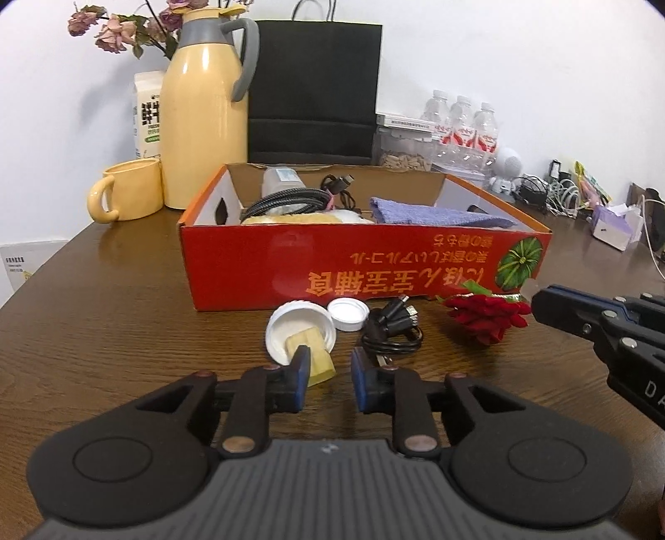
Query: distance camera the surface at (331,404)
Result: 16.3 centimetres.
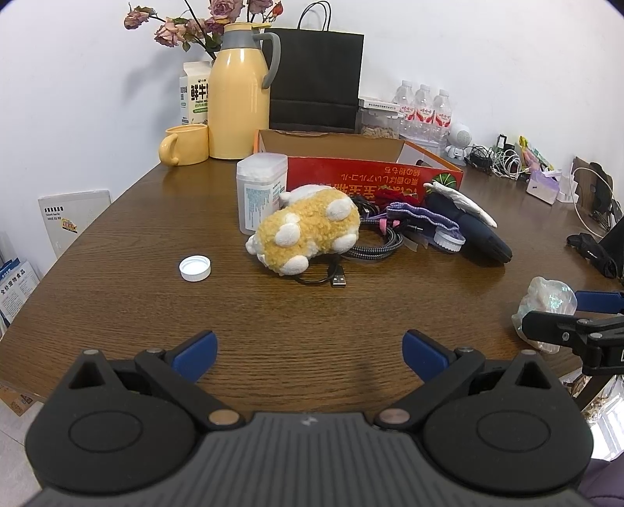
Query: distance camera the surface at (97,145)
Result: 74.4 centimetres.
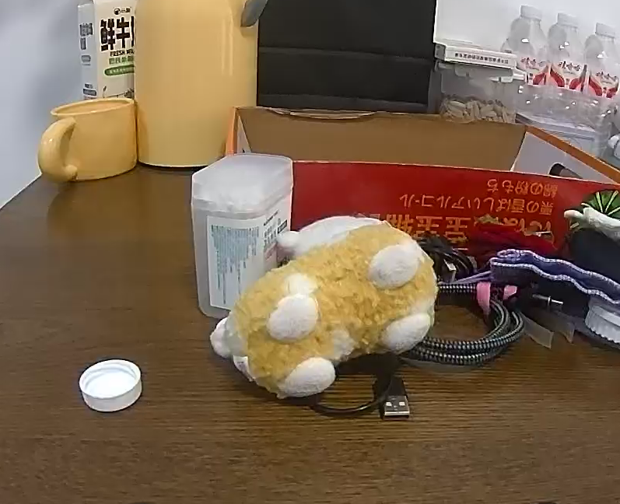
Query: distance camera the surface at (568,96)
Result: 79.8 centimetres.
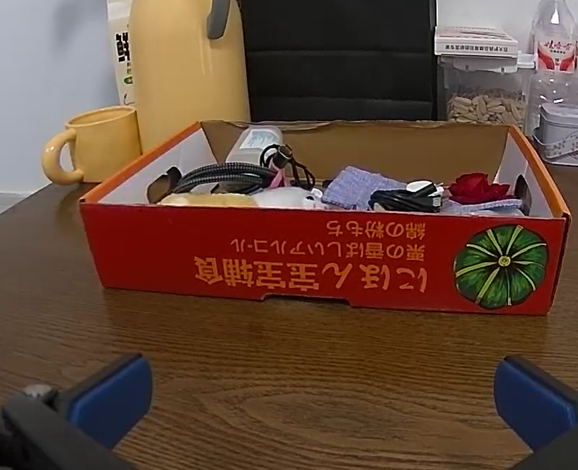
Query: distance camera the surface at (299,466)
Result: 22.7 centimetres.
